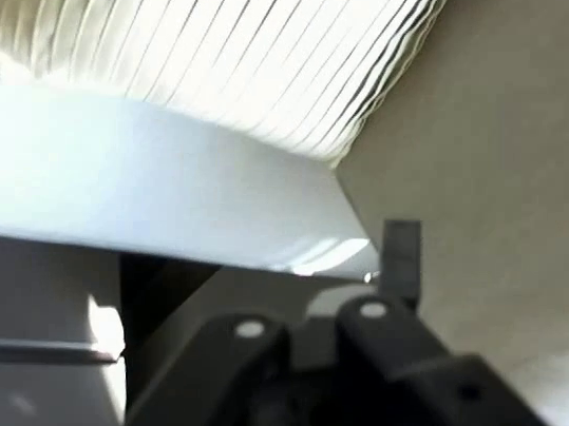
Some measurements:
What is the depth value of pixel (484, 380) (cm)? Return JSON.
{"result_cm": 9.5}
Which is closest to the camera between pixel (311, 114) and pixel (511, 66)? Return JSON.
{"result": "pixel (511, 66)"}
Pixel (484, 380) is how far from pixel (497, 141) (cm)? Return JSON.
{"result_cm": 37.7}
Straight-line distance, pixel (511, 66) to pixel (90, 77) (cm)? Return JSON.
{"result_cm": 25.6}
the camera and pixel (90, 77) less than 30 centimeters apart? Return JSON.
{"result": false}
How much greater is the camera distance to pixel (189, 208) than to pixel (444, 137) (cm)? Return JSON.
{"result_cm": 20.6}
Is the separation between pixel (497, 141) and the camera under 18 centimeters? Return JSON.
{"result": false}
